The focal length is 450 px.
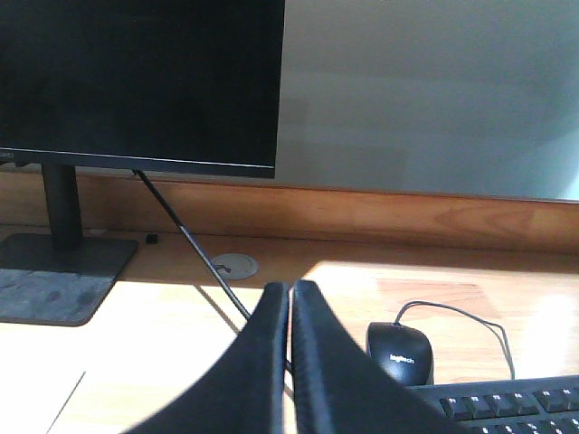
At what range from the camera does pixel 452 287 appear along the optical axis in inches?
22.73

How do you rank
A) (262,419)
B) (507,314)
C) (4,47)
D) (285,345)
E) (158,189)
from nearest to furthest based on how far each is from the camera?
(262,419) < (285,345) < (4,47) < (507,314) < (158,189)

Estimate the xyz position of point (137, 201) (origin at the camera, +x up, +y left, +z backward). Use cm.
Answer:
(0.2, 21.8, -64.2)

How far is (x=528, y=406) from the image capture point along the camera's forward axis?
13.54 inches

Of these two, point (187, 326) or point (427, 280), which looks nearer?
point (187, 326)

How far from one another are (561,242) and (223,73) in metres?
0.57

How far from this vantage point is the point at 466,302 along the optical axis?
1.802 feet

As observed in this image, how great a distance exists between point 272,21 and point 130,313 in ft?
1.07

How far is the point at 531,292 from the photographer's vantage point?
0.58 m

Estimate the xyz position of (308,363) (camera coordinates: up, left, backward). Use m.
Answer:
(-0.030, -0.003, -0.083)

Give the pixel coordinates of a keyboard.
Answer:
(507, 406)

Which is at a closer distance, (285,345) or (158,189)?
(285,345)

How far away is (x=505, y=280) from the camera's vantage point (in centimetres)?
60.4

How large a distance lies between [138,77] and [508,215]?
54.1 cm

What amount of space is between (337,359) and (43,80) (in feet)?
1.43

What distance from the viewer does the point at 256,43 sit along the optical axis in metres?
0.41

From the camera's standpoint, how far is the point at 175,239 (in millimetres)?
640

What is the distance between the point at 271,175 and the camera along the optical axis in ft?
1.46
